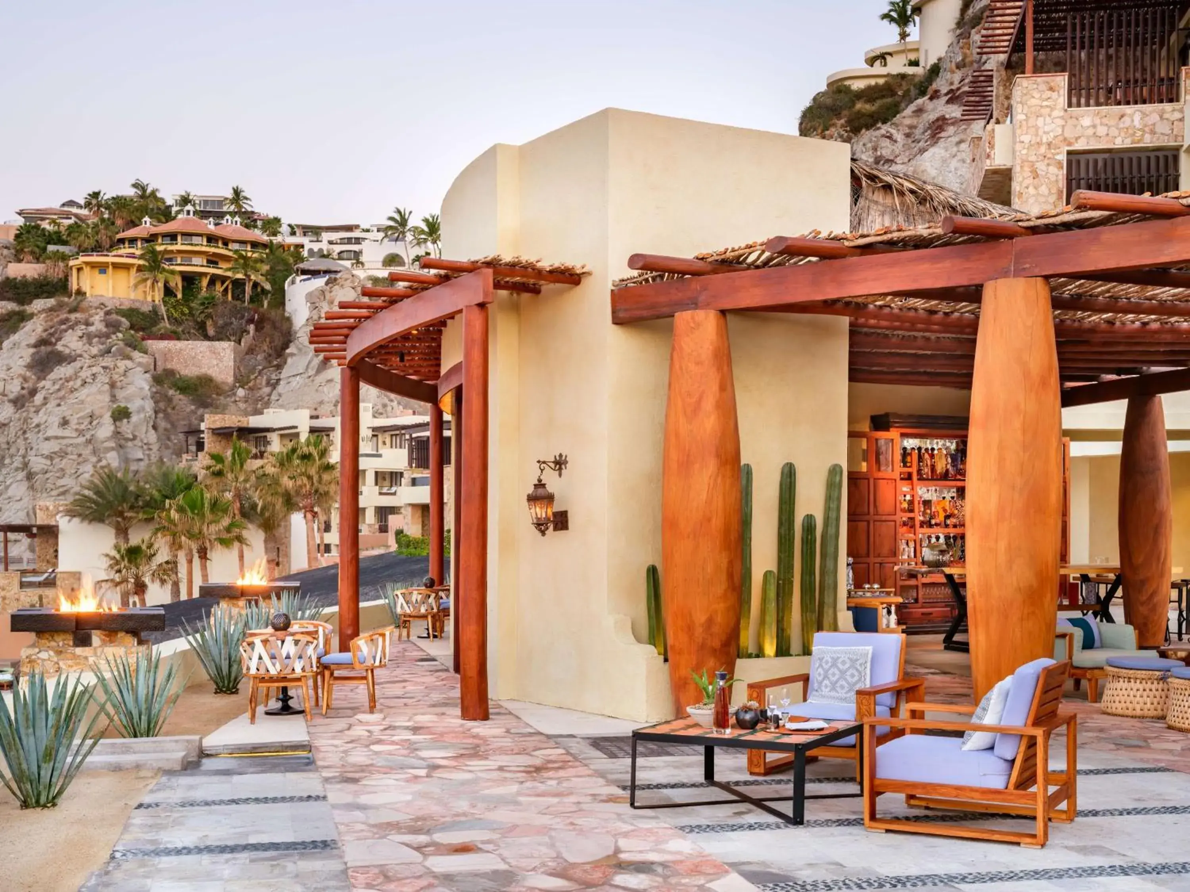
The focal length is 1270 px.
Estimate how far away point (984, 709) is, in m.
6.48
